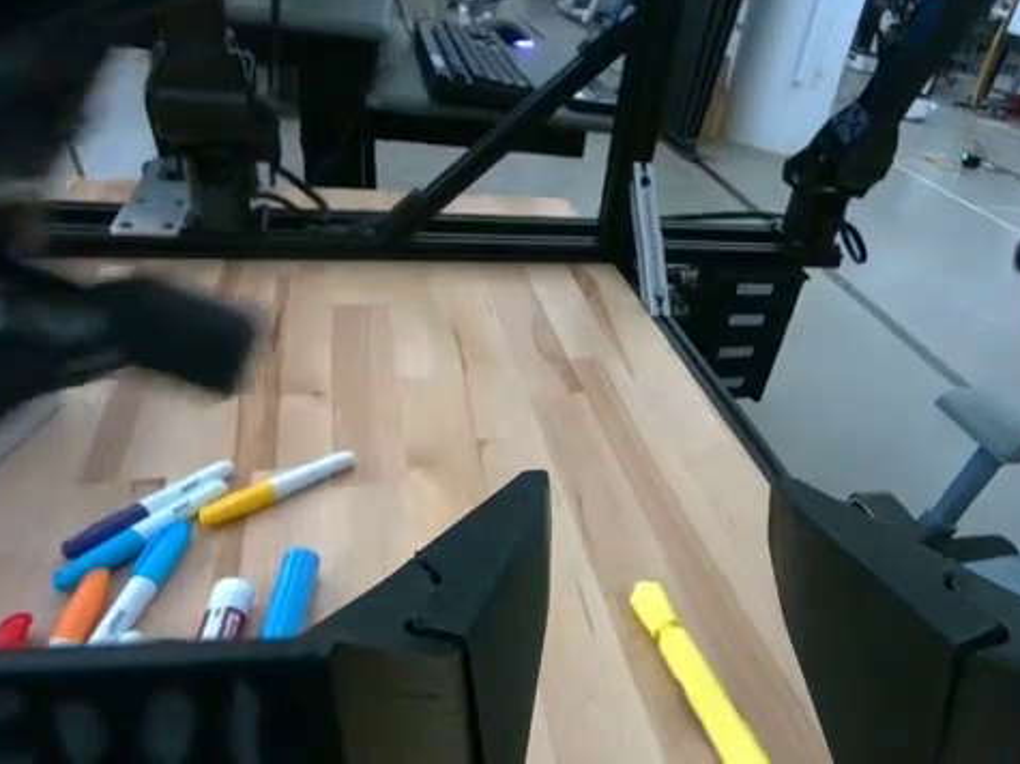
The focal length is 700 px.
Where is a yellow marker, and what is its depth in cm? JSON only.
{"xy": [306, 475], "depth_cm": 41.5}
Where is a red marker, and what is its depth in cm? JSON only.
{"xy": [13, 627], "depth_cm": 30.5}
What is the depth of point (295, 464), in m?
0.435
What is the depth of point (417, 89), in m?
0.982
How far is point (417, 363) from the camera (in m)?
0.548
